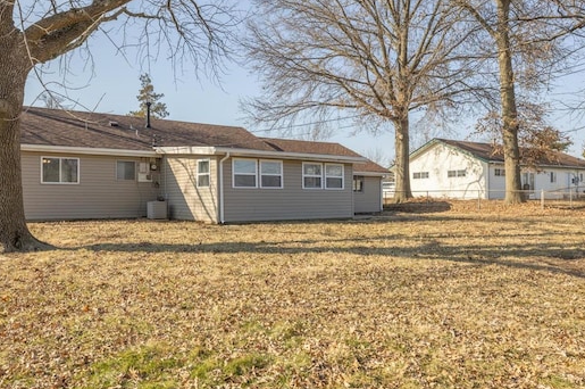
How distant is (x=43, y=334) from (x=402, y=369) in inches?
119

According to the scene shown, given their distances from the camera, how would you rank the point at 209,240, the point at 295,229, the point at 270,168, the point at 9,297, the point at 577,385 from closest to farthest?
1. the point at 577,385
2. the point at 9,297
3. the point at 209,240
4. the point at 295,229
5. the point at 270,168

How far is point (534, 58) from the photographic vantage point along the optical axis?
12856 millimetres

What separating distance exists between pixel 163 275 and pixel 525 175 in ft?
104

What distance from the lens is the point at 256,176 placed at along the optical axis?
15.0m

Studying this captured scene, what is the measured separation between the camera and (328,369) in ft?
10.2

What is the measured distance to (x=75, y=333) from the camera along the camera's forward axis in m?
3.80

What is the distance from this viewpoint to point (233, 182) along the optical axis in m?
14.3

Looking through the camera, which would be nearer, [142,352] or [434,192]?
[142,352]

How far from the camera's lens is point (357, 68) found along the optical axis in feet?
73.2

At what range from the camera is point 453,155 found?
106 ft

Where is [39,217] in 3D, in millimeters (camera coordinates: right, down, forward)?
(-8131, 749, 13917)

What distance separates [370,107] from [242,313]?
19.3 metres

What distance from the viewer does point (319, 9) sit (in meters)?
20.6

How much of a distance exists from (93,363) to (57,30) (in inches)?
260

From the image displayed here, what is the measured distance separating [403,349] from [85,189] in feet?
45.8

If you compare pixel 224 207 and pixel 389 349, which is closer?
pixel 389 349

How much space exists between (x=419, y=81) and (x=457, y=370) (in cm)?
1958

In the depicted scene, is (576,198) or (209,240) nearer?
(209,240)

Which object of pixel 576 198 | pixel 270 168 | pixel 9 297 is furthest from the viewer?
pixel 576 198

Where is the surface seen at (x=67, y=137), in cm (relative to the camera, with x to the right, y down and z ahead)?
(-774, -197, 1497)

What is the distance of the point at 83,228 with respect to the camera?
39.2 ft

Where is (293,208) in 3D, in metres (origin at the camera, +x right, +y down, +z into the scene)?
(0.04, 0.52, 15.98)
